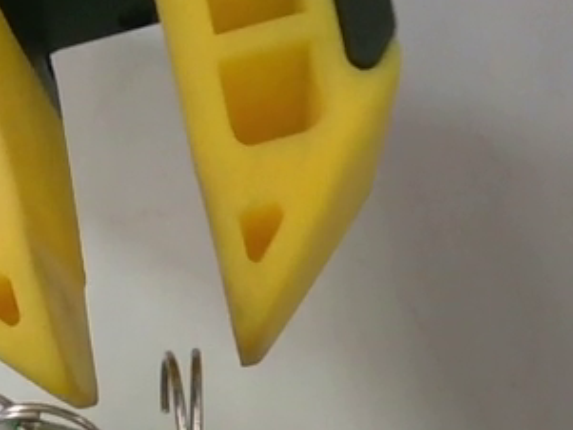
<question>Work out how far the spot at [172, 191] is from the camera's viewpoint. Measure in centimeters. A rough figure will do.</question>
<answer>Around 34 cm.</answer>
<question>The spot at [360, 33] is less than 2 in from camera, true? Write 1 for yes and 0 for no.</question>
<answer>0</answer>
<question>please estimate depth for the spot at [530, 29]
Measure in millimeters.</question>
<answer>Around 410 mm.</answer>
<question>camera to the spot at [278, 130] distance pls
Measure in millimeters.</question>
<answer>Around 96 mm.</answer>
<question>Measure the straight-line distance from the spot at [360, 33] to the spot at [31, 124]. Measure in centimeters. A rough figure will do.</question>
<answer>Around 5 cm.</answer>
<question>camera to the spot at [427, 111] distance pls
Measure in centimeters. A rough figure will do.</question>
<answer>Around 38 cm.</answer>
